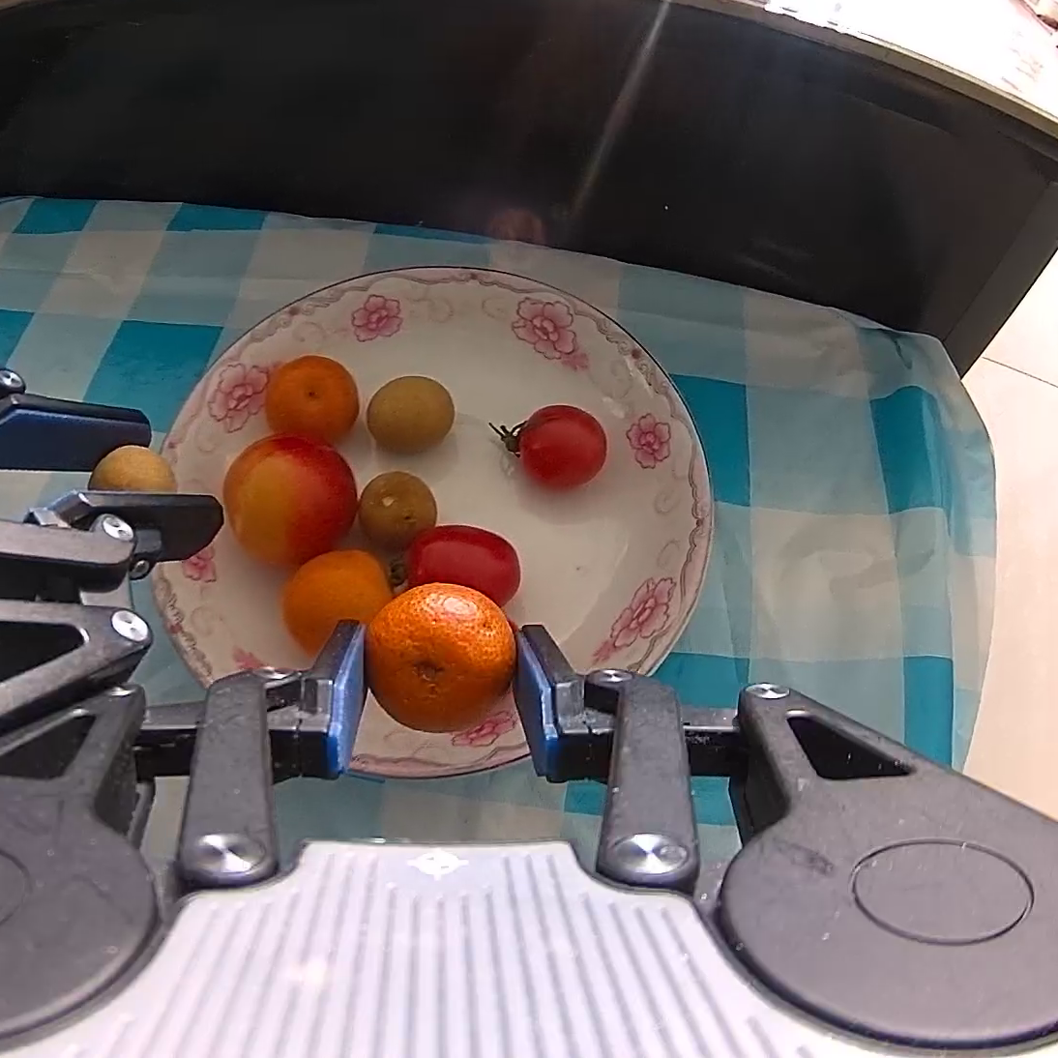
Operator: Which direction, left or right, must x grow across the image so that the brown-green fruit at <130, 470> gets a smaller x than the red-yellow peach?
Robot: right
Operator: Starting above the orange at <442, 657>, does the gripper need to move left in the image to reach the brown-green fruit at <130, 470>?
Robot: yes
